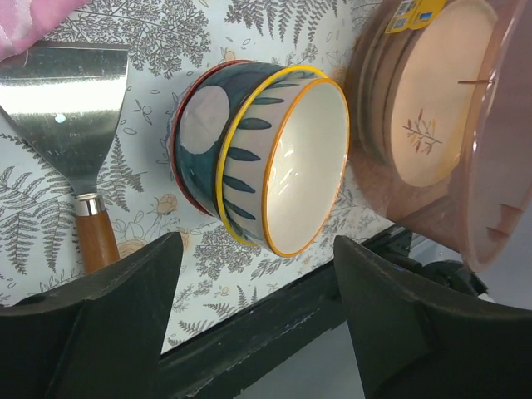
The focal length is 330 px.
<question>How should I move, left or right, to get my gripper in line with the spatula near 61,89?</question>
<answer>left</answer>
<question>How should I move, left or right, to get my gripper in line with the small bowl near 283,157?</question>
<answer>right</answer>
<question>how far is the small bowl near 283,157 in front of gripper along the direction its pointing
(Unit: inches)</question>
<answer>3.7 inches</answer>
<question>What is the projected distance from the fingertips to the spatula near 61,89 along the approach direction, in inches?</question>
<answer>4.1 inches</answer>
